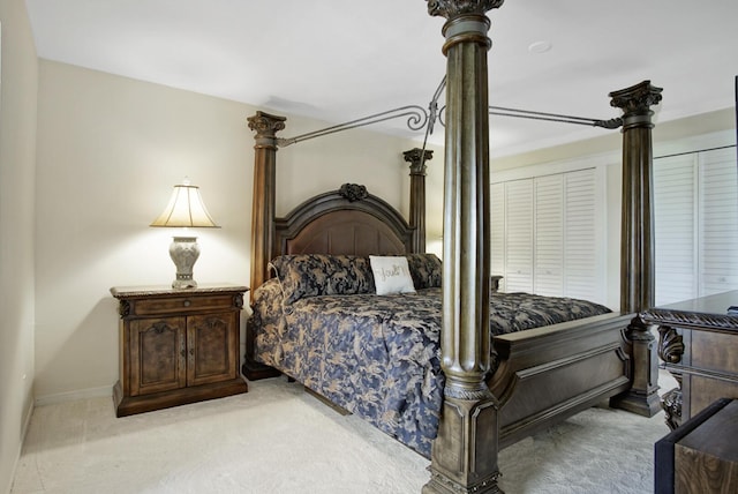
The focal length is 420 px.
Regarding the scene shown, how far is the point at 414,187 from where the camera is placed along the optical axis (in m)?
4.92

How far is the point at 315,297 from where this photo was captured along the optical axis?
3.22 m

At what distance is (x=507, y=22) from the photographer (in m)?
2.45

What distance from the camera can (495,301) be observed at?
9.68 ft

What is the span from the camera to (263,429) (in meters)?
2.58

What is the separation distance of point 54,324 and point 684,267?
532 centimetres

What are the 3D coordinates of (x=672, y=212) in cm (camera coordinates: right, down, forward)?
(291, -33, 397)

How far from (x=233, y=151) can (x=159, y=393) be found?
2088mm

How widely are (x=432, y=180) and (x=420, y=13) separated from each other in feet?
10.2

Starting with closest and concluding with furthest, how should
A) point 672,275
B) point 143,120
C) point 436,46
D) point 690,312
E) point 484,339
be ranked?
point 690,312 → point 484,339 → point 436,46 → point 143,120 → point 672,275

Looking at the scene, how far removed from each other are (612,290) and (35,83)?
5.36m

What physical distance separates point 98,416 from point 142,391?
11.6 inches

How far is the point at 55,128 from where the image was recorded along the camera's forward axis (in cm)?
301

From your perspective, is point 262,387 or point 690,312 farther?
point 262,387

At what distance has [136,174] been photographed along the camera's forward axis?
10.9 ft

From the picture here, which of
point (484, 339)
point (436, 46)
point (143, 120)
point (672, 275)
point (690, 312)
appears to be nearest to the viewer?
point (690, 312)

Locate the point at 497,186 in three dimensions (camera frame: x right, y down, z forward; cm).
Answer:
(174, -82, 561)

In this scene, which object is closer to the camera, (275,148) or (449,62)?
(449,62)

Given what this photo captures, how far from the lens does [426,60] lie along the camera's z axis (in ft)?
9.75

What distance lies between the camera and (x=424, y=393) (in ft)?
6.23

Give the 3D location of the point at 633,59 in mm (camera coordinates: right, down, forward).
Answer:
(1845, -1306, 2895)

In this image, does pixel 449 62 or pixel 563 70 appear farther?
pixel 563 70

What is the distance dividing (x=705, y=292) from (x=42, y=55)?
5.72m
